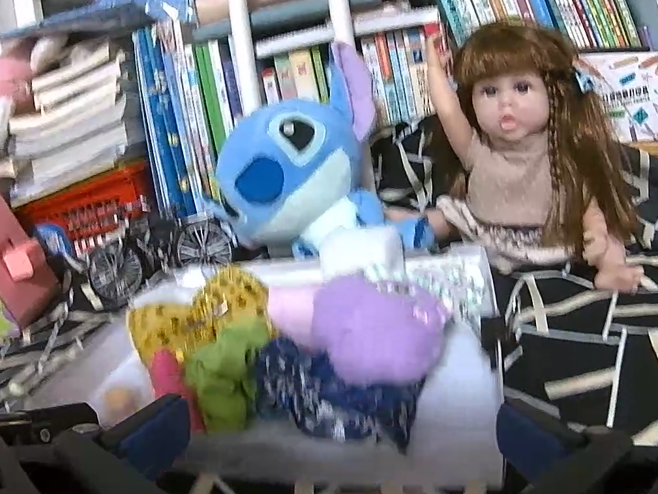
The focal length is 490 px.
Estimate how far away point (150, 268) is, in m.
0.53
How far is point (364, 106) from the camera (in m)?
0.43
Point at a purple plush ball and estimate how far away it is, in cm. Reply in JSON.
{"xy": [377, 335], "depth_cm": 24.5}
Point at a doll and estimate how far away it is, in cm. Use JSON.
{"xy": [525, 123], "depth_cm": 35.7}
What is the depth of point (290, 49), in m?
0.48
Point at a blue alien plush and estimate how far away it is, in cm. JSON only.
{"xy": [289, 168], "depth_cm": 39.5}
